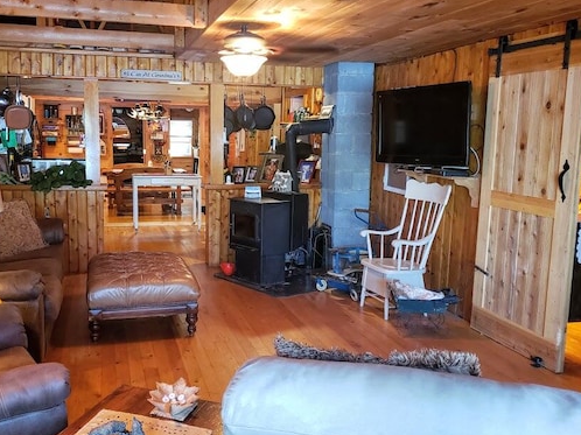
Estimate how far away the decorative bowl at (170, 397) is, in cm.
185.2
